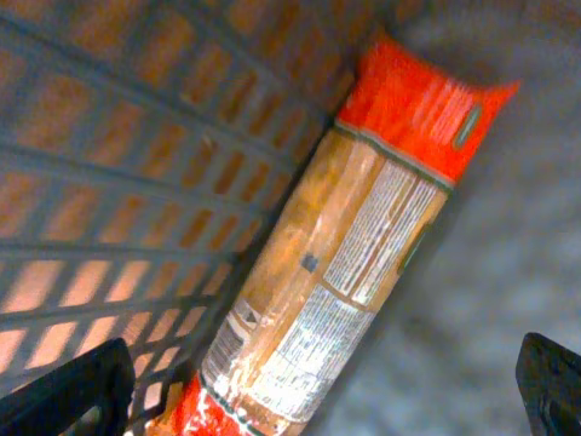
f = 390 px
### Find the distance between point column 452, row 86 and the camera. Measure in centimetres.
The depth is 19.7 centimetres.

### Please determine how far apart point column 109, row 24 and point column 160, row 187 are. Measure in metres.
That's roughly 0.075 metres.

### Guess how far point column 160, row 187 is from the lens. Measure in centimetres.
Roughly 19.2 centimetres.

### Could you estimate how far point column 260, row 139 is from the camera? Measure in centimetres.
Point column 260, row 139 sits about 22.1 centimetres away.

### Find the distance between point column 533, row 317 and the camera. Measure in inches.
Somewhere near 8.2 inches.

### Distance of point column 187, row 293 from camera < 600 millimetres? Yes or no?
yes

